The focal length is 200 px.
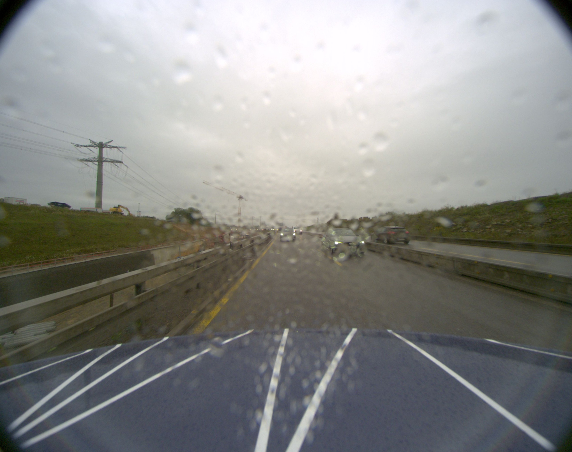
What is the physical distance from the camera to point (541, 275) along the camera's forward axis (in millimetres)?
6254

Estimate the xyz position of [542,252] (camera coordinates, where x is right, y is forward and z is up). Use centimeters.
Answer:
(1262, 991, -120)

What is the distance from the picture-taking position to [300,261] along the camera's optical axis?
32.0ft

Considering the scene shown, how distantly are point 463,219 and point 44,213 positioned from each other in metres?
79.9

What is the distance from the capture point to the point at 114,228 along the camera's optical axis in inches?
2280

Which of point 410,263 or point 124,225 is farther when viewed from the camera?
point 124,225

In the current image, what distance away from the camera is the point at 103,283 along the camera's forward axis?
42043mm

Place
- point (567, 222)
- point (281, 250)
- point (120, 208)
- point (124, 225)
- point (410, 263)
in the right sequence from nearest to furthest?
point (410, 263) < point (281, 250) < point (567, 222) < point (124, 225) < point (120, 208)

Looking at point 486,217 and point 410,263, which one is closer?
point 410,263

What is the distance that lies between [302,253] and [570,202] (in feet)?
77.5

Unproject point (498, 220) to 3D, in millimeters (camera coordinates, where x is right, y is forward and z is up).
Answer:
(21603, 20508, 835)

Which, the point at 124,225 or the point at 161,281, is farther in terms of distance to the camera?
the point at 124,225

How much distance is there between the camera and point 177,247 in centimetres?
7330

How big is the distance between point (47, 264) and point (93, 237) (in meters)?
18.1

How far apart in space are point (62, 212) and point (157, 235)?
79.8 feet

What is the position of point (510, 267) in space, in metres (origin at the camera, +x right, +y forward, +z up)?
(8.21, 7.39, -1.45)

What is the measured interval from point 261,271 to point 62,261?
51.1m

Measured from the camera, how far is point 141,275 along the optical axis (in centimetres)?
4977

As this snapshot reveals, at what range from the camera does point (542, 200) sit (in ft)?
62.8

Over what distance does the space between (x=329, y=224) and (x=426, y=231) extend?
50.1 metres

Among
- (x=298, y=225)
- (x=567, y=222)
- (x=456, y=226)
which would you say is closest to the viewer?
(x=567, y=222)

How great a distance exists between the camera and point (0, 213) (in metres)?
38.6

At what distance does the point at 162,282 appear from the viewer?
3.43 meters
